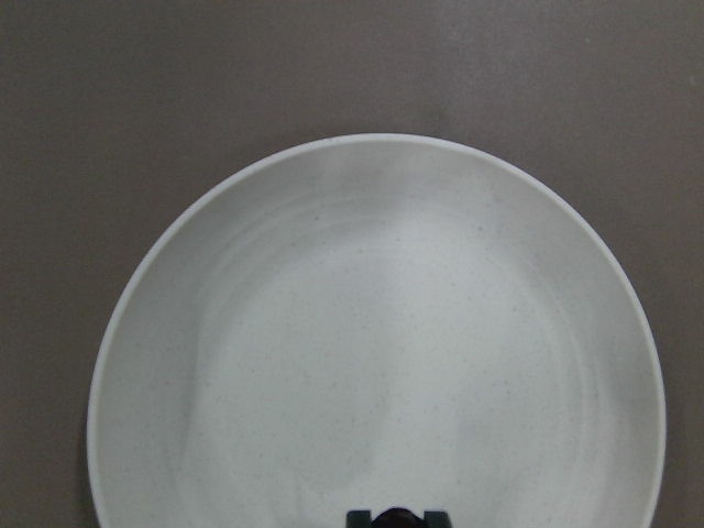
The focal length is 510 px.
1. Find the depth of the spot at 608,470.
Approx. 0.189 m.
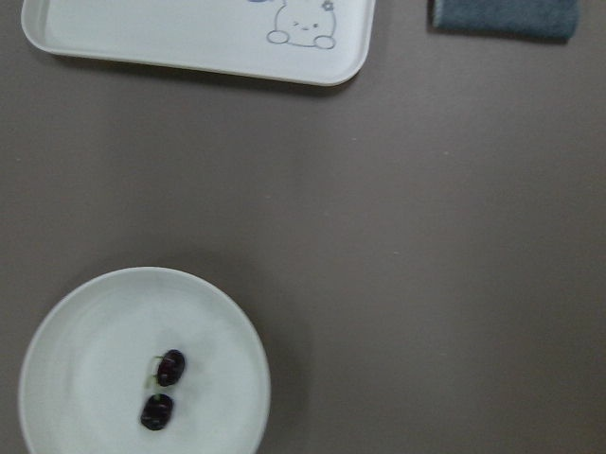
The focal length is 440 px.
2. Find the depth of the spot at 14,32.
Approx. 0.395 m.
